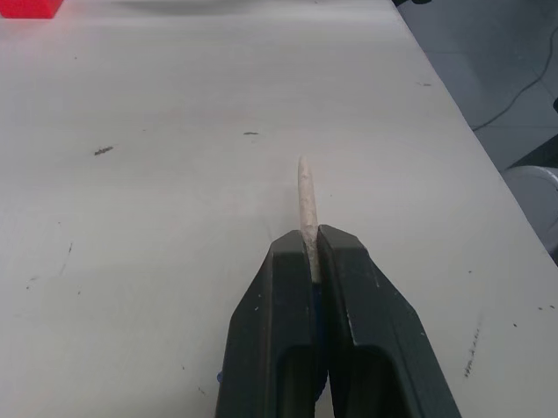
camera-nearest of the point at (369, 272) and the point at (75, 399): the point at (369, 272)
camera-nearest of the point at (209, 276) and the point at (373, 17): the point at (209, 276)
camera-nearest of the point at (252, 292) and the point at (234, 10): the point at (252, 292)
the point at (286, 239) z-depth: 8.6 cm
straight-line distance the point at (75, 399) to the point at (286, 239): 7.2 cm
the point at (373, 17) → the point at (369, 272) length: 21.2 cm
